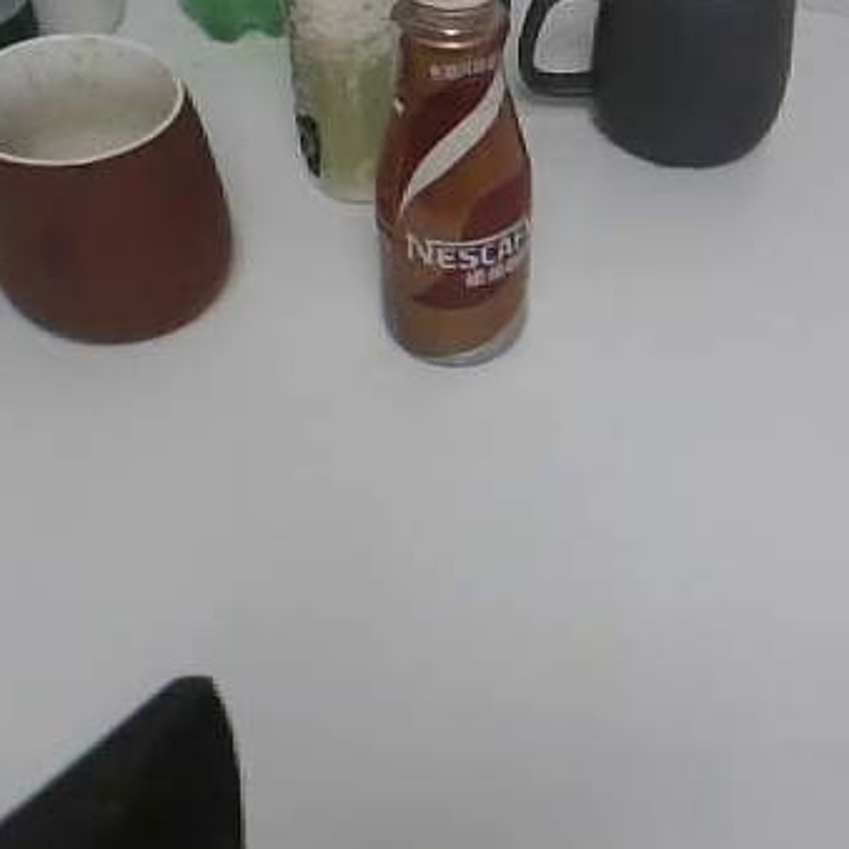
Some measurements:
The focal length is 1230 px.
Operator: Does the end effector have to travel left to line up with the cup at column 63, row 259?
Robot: Yes
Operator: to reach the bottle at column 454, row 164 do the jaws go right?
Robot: No
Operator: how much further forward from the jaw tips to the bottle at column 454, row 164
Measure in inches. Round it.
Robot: About 12 in
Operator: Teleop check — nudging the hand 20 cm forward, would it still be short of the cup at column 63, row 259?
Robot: Yes
